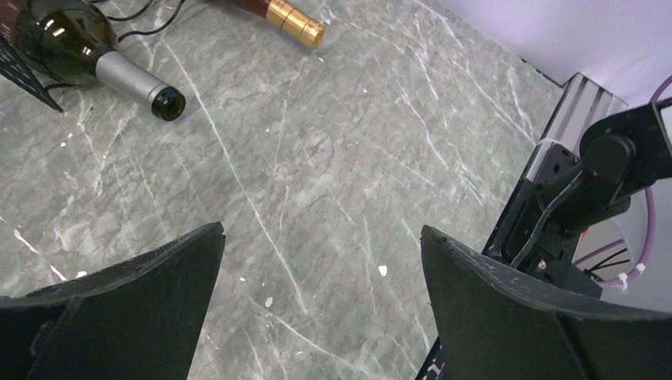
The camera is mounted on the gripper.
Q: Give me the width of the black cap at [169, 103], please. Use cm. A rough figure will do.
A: 3 centimeters
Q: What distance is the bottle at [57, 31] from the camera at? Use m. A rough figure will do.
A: 0.27 meters
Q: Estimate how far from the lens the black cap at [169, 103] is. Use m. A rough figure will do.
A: 0.27 meters
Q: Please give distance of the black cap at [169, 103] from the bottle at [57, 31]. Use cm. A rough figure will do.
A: 10 centimeters
